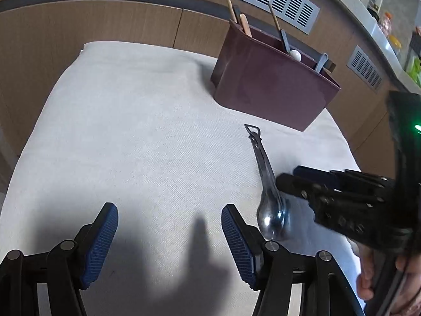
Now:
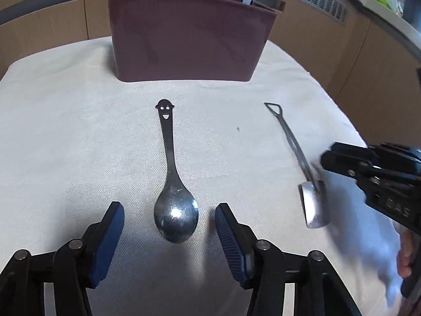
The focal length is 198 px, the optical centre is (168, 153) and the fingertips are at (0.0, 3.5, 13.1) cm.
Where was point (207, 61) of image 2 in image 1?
[284, 110]
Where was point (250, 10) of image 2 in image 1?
[325, 82]
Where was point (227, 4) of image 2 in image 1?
[312, 73]
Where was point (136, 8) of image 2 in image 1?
[260, 54]
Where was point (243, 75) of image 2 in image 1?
[302, 126]
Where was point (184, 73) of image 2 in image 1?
[265, 114]
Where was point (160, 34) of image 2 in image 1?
[265, 79]
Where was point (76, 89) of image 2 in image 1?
[180, 97]
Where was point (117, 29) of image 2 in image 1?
[238, 62]
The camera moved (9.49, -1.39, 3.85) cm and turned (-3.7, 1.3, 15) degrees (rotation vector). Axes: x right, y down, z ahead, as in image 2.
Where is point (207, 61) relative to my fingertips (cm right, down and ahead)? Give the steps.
Same point in image 1: (284, 110)
Lens distortion: too large to triangulate
Estimated depth ≈ 20.6 cm
Right of the camera ≈ 4.4 cm
Down from the camera ≈ -10.4 cm
From the fingertips = (right, down, depth) - fingertips = (4.4, -10.4, 20.6) - (0.0, 3.5, 13.1) = (4.4, -13.9, 7.5) cm
Would the fingertips close on that exact spot? no
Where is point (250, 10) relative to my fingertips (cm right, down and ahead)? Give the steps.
Same point in image 1: (325, 82)
Lens distortion: too large to triangulate
Estimated depth ≈ 15.2 cm
Right of the camera ≈ 8.5 cm
Down from the camera ≈ -14.7 cm
From the fingertips = (right, down, depth) - fingertips = (8.5, -14.7, 15.2) - (0.0, 3.5, 13.1) = (8.5, -18.2, 2.1) cm
Would the fingertips close on that exact spot? no
